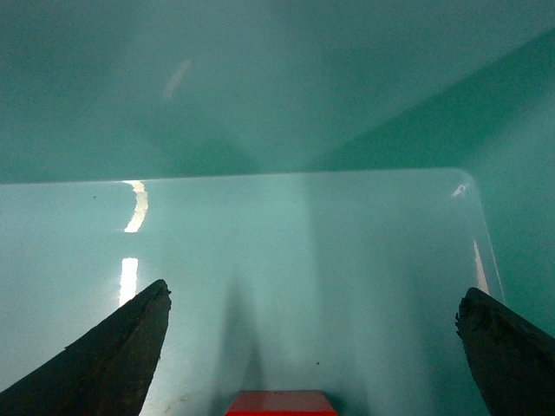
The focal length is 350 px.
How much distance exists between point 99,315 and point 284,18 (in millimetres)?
122

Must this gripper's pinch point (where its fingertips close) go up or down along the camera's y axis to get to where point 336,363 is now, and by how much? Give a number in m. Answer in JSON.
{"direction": "down", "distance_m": 0.032}

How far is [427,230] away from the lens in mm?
145

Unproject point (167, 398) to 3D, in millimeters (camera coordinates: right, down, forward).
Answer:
(-41, 65, 124)

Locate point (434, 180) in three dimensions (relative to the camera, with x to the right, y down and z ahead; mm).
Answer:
(66, -16, 152)

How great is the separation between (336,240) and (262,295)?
38mm

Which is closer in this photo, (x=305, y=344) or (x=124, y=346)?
(x=124, y=346)

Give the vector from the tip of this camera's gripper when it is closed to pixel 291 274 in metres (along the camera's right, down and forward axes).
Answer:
(-0.005, 0.000, 0.037)

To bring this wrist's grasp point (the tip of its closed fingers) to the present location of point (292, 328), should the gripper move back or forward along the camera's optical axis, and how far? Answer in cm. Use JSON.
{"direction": "forward", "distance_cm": 3.0}

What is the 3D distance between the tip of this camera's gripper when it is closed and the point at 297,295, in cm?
3.6

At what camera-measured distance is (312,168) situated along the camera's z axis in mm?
150

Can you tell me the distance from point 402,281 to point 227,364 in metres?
0.07

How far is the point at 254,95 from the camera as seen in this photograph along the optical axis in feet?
0.36

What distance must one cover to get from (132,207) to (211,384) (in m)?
0.08

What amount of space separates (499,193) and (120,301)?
6.07 inches

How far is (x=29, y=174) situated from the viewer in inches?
5.72

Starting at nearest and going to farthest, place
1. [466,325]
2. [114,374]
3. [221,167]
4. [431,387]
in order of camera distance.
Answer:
[114,374], [466,325], [431,387], [221,167]

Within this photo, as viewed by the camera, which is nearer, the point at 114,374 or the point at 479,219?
the point at 114,374

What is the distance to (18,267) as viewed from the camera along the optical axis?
139 mm

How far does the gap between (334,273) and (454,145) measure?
0.238 ft

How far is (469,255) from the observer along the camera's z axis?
14.3 cm

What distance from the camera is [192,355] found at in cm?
12.8

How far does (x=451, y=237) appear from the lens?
0.474 ft

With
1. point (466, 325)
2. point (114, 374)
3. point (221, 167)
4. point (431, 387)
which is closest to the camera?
point (114, 374)

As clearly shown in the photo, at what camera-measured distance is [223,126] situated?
0.12 m

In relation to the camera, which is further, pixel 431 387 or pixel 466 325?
pixel 431 387

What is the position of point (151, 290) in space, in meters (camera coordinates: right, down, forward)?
(-0.034, 0.019, 0.090)
